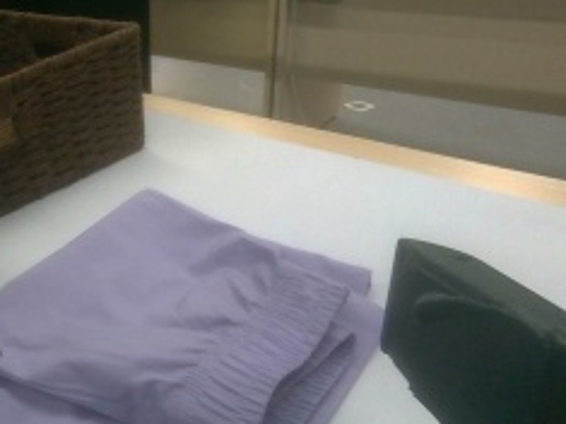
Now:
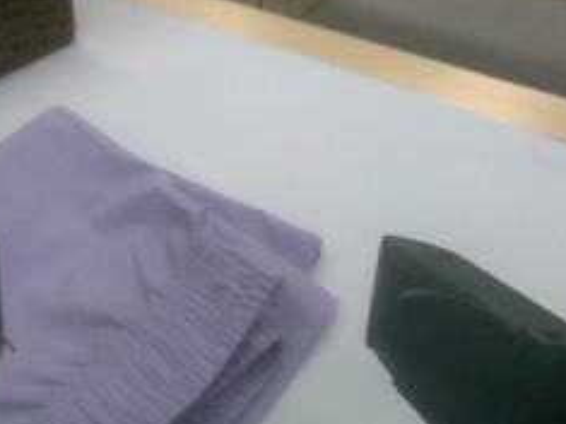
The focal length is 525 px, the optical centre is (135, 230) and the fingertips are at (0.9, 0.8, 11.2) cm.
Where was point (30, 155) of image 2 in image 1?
[131, 223]
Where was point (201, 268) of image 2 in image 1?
[285, 287]
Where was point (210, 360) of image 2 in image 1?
[306, 342]
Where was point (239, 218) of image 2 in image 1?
[304, 260]
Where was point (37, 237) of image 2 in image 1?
[151, 276]
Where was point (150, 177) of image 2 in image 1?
[232, 232]
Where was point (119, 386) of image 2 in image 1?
[247, 354]
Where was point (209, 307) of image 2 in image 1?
[297, 311]
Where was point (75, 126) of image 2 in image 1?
[165, 202]
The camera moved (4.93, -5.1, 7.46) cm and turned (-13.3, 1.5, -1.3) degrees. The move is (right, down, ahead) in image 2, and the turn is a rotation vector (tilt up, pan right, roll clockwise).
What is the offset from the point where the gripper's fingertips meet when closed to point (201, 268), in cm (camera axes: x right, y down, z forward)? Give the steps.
Same point in image 1: (285, 287)
Lens distortion: small
Without the rotation = (285, 287) rotated by (13.3, -1.5, 1.3) degrees = (270, 168)
Shift in y = 168 - 268 = -100 px
Pixels from centre = 168 - 230 = -62 px
Depth = (focal length * move down - pixels from centre * move ahead) / shift = (525 * (-5.1) - (-62) * 7.46) / (-100) = (-2677.5 - (-462.52)) / (-100) = -2214.98 / (-100) = 22.1 cm
Right of the camera = (x - centre x) * depth / focal length = (201 - 135) * 22.1 / 525 = 2.8 cm
Down from the camera = (y - centre y) * depth / focal length = (268 - 230) * 22.1 / 525 = 1.6 cm
Offset = (right, down, depth) - fingertips = (2.8, 1.6, 22.1) - (0.9, 0.8, 11.2) = (1.9, 0.8, 10.9) cm
Between the fingers? no
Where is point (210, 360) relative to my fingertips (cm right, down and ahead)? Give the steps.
Same point in image 1: (306, 342)
Lens distortion: small
Without the rotation = (306, 342) rotated by (13.3, -1.5, 1.3) degrees = (286, 222)
Shift in y = 222 - 360 = -138 px
Pixels from centre = 222 - 230 = -8 px
Depth = (focal length * move down - pixels from centre * move ahead) / shift = (525 * (-5.1) - (-8) * 7.46) / (-138) = (-2677.5 - (-59.68)) / (-138) = -2617.82 / (-138) = 19.0 cm
Right of the camera = (x - centre x) * depth / focal length = (210 - 135) * 19.0 / 525 = 2.7 cm
Down from the camera = (y - centre y) * depth / focal length = (360 - 230) * 19.0 / 525 = 4.7 cm
Offset = (right, down, depth) - fingertips = (2.7, 4.7, 19.0) - (0.9, 0.8, 11.2) = (1.8, 3.9, 7.8) cm
Between the fingers? no
